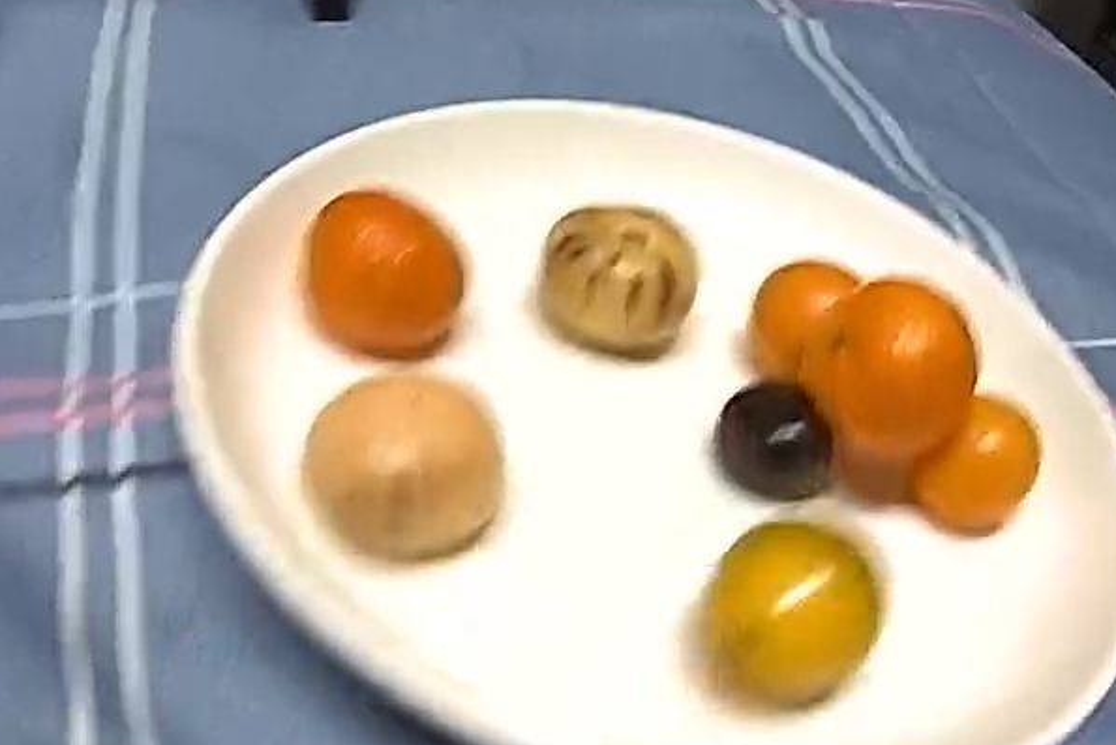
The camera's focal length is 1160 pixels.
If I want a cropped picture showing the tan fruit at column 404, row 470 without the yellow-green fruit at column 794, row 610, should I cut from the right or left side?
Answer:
Right.
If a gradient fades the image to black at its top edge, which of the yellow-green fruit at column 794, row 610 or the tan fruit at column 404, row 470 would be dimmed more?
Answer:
The tan fruit.
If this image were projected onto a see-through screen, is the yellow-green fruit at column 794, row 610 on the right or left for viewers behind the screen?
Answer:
Left.
